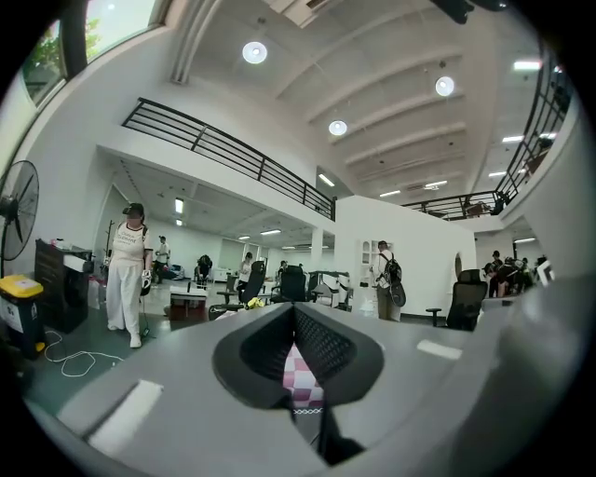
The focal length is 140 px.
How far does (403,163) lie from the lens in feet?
15.362

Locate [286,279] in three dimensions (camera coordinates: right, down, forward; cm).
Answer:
(-12.6, 77.0, 243.8)

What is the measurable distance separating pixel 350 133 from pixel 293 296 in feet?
18.796

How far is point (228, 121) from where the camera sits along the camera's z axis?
8.693 feet

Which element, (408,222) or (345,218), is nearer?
(408,222)

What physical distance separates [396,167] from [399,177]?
2.365ft

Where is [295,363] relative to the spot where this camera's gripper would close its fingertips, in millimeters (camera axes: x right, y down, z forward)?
(1, 436, 316)

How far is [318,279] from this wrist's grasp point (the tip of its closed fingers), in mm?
3271

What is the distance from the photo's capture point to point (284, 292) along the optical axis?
7.588 ft

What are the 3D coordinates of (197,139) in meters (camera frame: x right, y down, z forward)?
(-1.867, -1.899, 2.099)

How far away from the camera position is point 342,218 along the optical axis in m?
4.348

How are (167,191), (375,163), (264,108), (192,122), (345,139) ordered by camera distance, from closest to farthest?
(192,122)
(167,191)
(264,108)
(345,139)
(375,163)

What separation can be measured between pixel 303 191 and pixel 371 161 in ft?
12.393

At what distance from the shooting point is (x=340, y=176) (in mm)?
5233

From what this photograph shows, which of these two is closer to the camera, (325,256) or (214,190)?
(214,190)

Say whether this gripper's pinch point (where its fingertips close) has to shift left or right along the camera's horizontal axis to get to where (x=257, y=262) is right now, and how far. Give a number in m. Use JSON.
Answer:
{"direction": "left", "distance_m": 0.500}

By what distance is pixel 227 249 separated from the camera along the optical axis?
6346mm

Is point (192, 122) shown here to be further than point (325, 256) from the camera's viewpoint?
No

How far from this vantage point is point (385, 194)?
19.166ft

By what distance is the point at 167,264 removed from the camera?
181.08 inches

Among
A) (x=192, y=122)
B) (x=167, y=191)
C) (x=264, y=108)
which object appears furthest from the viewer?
(x=264, y=108)

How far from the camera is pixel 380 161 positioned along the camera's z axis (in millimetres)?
5038

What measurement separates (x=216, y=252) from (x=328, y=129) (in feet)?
23.257

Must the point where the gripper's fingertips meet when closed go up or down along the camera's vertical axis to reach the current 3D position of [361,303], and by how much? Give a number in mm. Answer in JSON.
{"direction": "down", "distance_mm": 1481}

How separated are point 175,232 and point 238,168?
15.459 feet

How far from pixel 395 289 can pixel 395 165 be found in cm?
559.2

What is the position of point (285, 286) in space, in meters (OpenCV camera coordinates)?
(-0.140, 0.887, 2.372)
